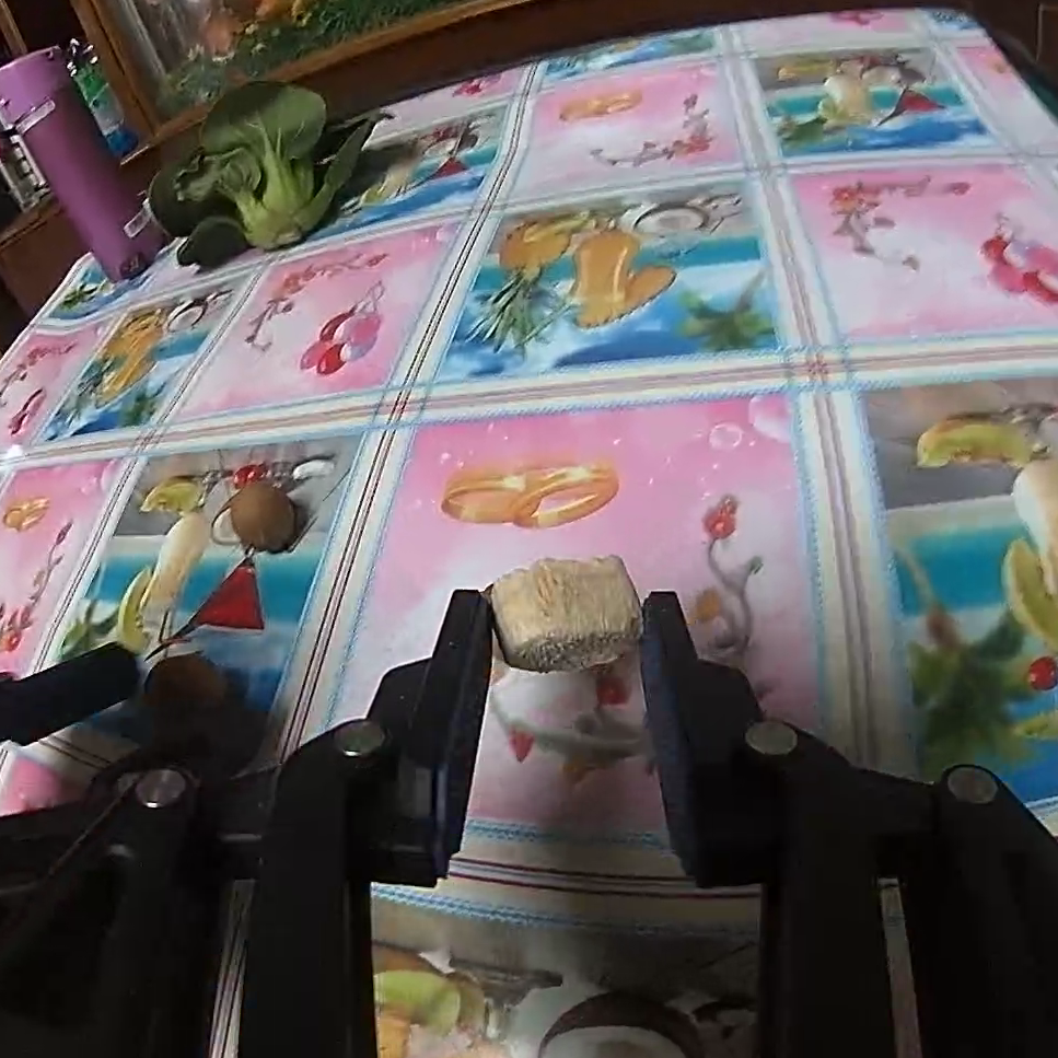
The breadth of the pale rough chunk at (562, 616) is about 2.6 cm.
Measured from the camera, the closer of the pale rough chunk at (562, 616) and the purple bottle at (34, 93) is the pale rough chunk.
The vector from the purple bottle at (34, 93) to the pale rough chunk at (562, 616) has a length of 54.9 cm.
